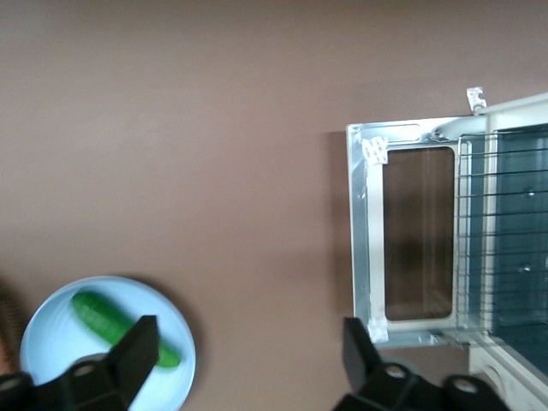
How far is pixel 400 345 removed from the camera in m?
0.437

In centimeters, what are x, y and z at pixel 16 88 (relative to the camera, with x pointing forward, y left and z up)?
(41.6, 33.2, 14.9)

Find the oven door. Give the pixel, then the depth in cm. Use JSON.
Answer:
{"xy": [402, 232], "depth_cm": 45.4}

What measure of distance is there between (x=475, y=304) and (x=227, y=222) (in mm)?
342

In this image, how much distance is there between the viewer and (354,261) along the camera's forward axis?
432 mm

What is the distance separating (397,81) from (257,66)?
0.182m

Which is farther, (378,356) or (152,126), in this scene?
(152,126)

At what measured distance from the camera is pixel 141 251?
448 mm

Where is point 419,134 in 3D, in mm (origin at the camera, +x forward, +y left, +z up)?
(415, -178, 90)

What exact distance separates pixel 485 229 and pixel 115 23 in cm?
52.5

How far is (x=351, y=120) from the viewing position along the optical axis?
0.432 metres

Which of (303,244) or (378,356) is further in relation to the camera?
(303,244)

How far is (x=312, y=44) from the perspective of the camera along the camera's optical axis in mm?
416

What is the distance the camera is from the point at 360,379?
4.25 inches

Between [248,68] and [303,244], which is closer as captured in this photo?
[248,68]

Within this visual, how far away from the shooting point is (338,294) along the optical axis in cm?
46.4

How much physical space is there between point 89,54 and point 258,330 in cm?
42.7

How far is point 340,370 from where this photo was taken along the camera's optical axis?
48.0 centimetres
